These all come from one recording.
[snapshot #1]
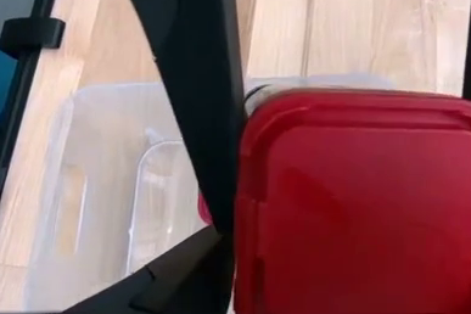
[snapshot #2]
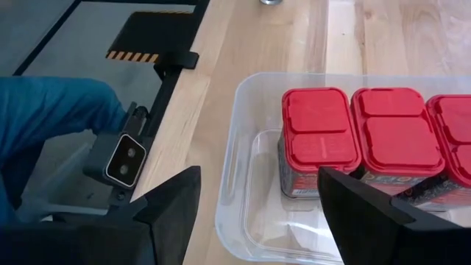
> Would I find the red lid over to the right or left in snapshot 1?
Right
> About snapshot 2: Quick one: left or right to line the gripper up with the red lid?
Right
